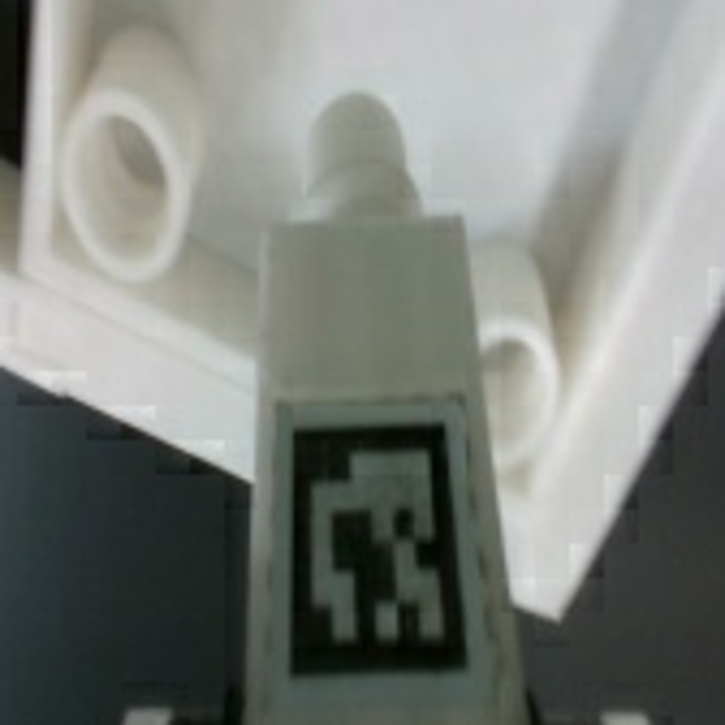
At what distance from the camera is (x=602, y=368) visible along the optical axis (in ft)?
0.666

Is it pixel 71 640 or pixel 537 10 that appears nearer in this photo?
pixel 537 10

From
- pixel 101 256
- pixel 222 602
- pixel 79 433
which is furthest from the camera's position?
pixel 222 602

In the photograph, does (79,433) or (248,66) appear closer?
(248,66)

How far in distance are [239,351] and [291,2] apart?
0.059 m

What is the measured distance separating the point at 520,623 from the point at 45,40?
21.0 cm

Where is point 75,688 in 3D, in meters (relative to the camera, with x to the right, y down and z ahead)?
(-0.129, 0.082, 0.300)

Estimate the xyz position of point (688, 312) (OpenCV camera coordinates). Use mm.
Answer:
(91, -8, 196)

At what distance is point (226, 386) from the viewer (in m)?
0.206

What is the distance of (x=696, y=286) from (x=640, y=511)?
0.264ft

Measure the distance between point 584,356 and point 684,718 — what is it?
0.151 m

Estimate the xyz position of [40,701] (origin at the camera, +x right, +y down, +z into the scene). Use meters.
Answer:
(-0.146, 0.087, 0.304)

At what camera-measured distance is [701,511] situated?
260 mm

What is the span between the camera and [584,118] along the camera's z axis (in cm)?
20.4

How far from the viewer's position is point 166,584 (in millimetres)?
277

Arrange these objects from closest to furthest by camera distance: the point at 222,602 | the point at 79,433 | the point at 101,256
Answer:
the point at 101,256 < the point at 79,433 < the point at 222,602

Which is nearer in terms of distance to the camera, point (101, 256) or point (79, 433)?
point (101, 256)

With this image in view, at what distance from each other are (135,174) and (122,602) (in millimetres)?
119

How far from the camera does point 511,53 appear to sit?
198mm

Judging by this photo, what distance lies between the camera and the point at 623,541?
265 mm

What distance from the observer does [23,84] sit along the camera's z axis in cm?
20.2

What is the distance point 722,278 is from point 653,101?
3.3 centimetres

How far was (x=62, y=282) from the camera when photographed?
0.194 m
